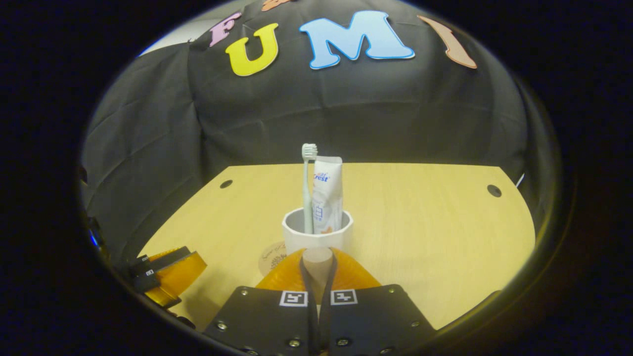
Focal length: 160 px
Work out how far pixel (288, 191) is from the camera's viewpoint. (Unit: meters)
~0.417 meters

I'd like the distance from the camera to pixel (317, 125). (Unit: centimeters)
~55.7 centimeters

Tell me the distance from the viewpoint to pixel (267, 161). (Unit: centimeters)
~73.3 centimeters

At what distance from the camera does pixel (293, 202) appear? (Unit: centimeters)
~36.9 centimeters

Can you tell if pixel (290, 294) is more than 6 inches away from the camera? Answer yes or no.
no

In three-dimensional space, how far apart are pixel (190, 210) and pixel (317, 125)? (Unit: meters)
~0.589 meters

